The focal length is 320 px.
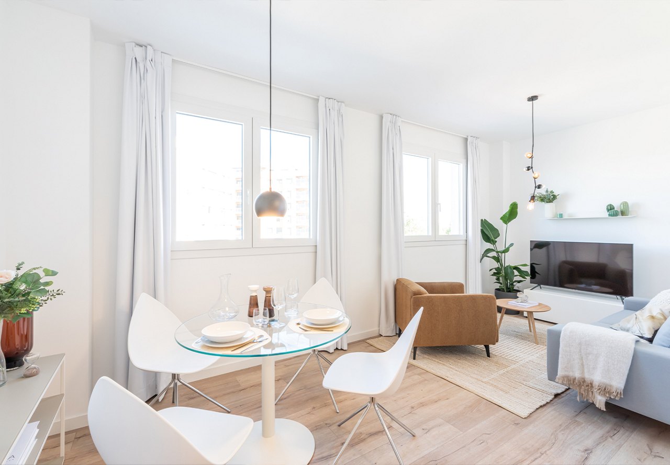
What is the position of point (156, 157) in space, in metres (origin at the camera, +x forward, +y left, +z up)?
(2.59, 1.46, 0.62)

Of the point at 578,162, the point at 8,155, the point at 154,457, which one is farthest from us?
the point at 578,162

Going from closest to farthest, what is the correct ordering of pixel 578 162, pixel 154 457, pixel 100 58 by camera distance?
pixel 154 457 → pixel 100 58 → pixel 578 162

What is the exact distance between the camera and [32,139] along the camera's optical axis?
2068mm

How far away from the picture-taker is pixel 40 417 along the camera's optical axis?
5.29 ft

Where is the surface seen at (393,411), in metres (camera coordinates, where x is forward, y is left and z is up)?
(2.39, -0.44, -1.35)

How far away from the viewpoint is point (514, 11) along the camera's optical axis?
85.3 inches

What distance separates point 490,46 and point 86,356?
3.85 metres

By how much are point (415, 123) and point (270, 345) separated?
3877mm

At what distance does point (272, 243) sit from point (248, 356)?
1.86 m

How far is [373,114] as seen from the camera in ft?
13.4

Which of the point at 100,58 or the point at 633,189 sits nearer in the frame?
the point at 100,58

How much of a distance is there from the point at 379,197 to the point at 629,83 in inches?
111

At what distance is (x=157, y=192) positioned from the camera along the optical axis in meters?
2.58

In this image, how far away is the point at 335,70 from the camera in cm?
297

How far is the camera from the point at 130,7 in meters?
2.13

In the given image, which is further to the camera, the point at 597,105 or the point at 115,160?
the point at 597,105

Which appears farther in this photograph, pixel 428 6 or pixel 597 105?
pixel 597 105

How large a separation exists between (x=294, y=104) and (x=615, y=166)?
4335 millimetres

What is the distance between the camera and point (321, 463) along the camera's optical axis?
1.85 m

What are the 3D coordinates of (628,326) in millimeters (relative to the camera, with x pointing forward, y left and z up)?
(2471, -2291, -732)

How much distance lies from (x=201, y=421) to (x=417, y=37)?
113 inches

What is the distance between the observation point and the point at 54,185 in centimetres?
212
